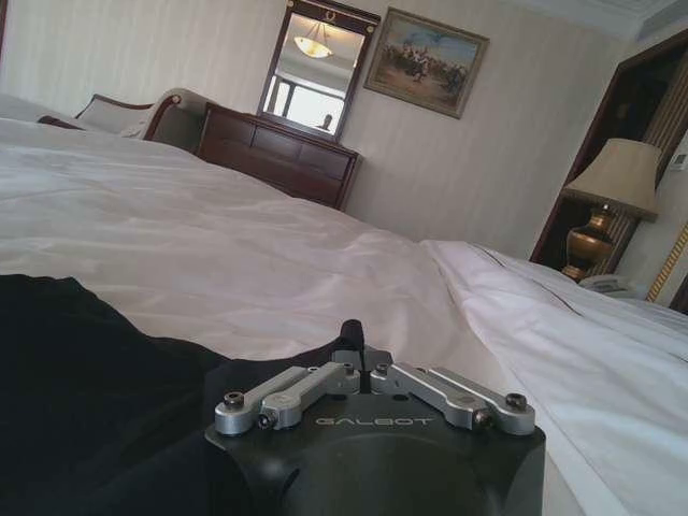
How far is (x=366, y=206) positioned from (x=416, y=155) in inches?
21.77

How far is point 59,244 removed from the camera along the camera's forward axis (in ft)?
1.460

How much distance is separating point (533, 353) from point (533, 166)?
3.004 m

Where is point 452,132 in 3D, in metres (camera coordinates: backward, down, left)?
(-3.179, -0.967, -0.845)

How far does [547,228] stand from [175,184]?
2895mm

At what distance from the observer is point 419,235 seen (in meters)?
3.350

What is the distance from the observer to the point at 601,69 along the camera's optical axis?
2.977 meters

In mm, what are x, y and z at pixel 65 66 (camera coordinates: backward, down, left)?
(-3404, -1587, 2240)

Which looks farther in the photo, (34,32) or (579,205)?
(34,32)

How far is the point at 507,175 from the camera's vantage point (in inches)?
125.55

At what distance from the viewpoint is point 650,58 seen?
2.519 metres

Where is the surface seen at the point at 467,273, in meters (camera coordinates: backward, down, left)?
(-0.998, 0.030, -0.300)

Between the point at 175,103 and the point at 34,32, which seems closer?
the point at 175,103

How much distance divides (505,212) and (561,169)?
0.503 metres

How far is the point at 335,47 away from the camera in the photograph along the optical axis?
10.257 ft

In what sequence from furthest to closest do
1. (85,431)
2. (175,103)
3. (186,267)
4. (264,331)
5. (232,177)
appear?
(175,103), (232,177), (186,267), (264,331), (85,431)

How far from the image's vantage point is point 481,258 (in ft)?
3.306

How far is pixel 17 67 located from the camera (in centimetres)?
344.0

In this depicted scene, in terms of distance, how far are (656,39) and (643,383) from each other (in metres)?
3.076

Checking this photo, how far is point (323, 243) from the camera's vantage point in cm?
87.9

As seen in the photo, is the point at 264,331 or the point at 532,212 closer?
the point at 264,331

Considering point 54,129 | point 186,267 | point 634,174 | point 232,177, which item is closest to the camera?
point 186,267

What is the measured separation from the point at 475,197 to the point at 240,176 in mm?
2330
